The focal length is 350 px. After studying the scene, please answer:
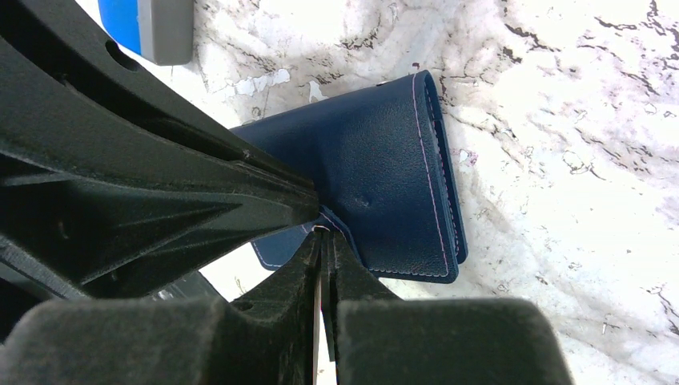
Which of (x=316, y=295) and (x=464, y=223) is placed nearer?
(x=316, y=295)

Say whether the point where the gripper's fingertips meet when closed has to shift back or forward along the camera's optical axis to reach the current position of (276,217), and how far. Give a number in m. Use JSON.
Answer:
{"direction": "back", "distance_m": 0.022}

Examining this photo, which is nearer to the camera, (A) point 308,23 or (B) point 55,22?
(B) point 55,22

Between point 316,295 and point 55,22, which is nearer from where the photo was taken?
point 55,22

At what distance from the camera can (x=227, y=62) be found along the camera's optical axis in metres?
0.171

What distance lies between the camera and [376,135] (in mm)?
124

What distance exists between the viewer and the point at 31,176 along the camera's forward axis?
0.068m

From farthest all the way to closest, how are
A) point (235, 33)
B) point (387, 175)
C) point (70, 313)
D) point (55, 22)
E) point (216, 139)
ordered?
point (235, 33), point (387, 175), point (216, 139), point (55, 22), point (70, 313)

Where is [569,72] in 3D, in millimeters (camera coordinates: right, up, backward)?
(67, 36, -101)

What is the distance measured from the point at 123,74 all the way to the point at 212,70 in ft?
0.317

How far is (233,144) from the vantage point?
0.364 ft

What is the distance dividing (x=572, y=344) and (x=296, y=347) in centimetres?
11.7

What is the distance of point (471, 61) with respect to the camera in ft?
0.372

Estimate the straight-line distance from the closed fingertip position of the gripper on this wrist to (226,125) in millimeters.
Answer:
88

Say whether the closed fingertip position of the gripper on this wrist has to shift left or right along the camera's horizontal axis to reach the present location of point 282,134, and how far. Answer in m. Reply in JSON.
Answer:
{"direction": "left", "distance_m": 0.018}

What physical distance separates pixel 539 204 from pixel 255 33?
0.446 feet

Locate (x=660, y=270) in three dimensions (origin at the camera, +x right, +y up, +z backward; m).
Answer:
(0.098, -0.023, -0.106)

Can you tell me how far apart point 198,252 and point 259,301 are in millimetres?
62

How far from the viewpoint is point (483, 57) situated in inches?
4.38

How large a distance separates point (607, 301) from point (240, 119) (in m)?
0.174

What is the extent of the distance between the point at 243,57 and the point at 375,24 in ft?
0.229

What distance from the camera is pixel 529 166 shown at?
0.115 metres

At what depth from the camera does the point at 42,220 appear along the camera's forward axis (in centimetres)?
8.0

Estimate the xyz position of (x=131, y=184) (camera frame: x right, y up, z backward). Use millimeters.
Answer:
(-47, 2, -77)

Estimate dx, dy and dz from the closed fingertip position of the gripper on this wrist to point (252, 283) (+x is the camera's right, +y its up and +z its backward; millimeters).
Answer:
(-52, -40, -79)

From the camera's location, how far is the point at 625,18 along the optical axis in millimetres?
90

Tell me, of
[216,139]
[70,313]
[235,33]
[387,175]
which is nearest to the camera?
[70,313]
